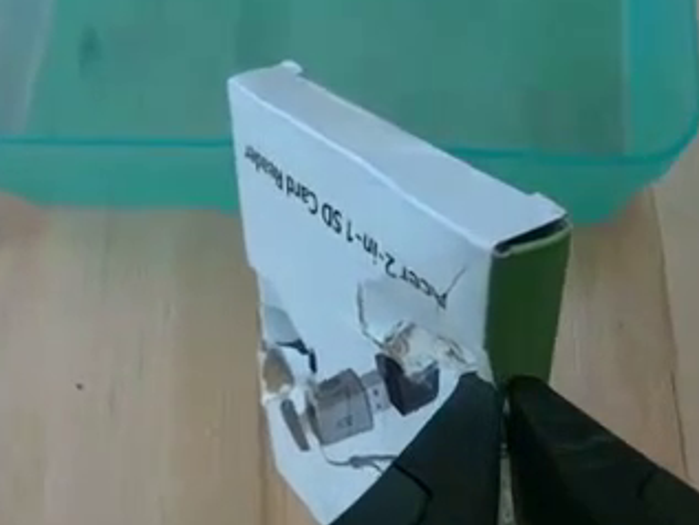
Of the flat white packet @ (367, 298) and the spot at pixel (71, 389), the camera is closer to the flat white packet @ (367, 298).
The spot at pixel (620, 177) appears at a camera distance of 7.5 inches.
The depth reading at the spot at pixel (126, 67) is 11.7 inches.
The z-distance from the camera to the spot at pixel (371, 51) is 11.0 inches.
